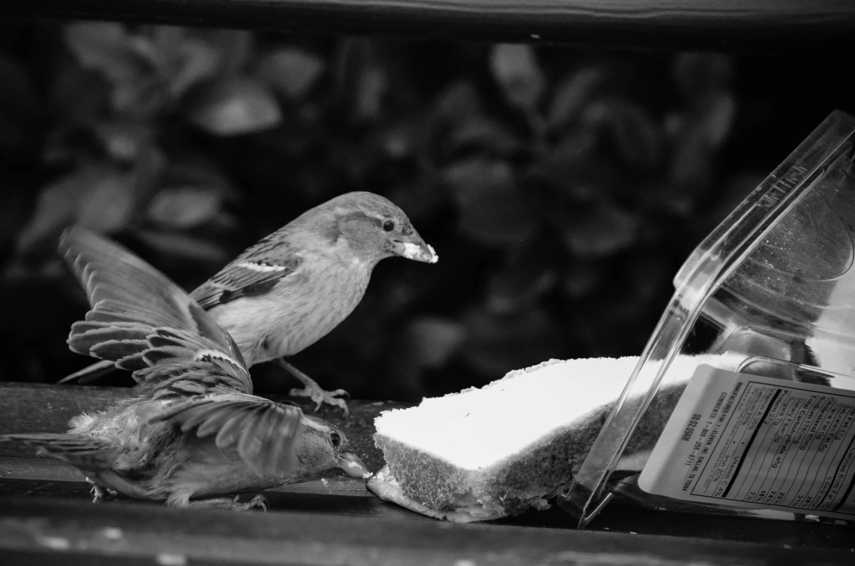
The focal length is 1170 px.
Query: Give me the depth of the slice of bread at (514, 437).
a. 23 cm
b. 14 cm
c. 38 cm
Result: c
